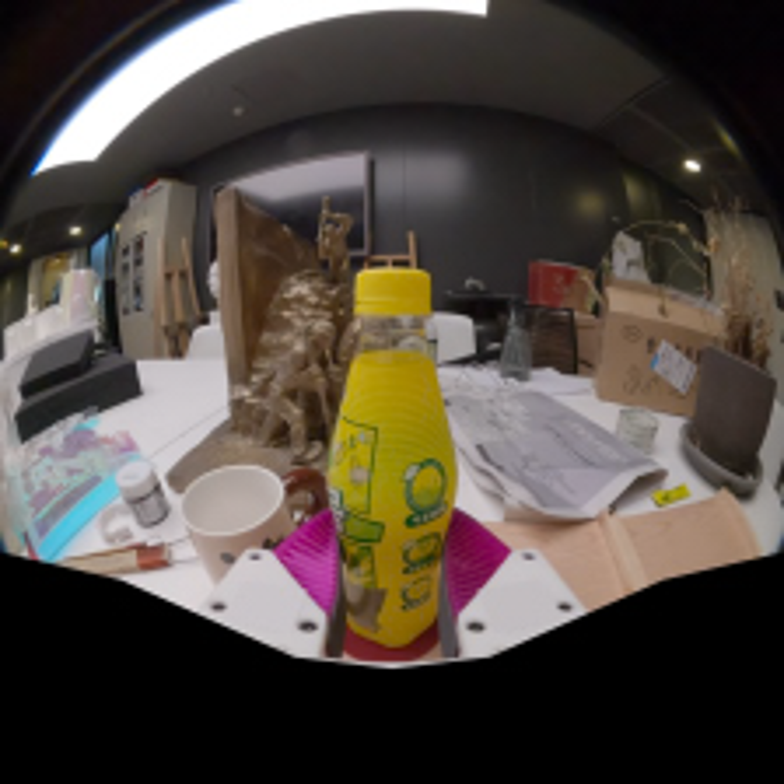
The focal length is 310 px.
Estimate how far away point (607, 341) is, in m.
0.578
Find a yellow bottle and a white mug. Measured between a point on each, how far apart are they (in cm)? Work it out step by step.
Yellow bottle: pixel (393, 470), depth ≈ 10.6 cm
White mug: pixel (232, 509), depth ≈ 22.1 cm
Gap across the image ≈ 15.5 cm
Depth gap = 22.1 - 10.6 = 11.5 cm
Total distance = sqrt(gap across the image^2 + depth gap^2) = sqrt(15.5^2 + 11.5^2) = 19.3 cm
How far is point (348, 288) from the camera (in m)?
0.527
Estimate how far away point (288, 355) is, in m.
0.330
